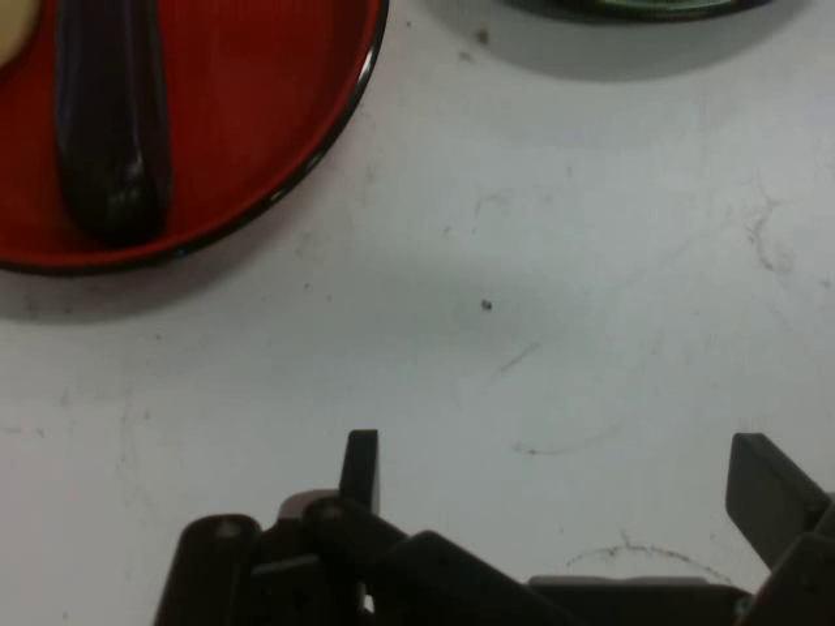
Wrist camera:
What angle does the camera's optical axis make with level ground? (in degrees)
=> ~78 deg
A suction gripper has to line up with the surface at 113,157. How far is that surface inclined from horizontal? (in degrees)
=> ~8 deg
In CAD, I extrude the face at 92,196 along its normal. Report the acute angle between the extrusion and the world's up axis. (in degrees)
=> ~23 deg
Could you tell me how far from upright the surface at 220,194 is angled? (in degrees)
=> ~78 deg
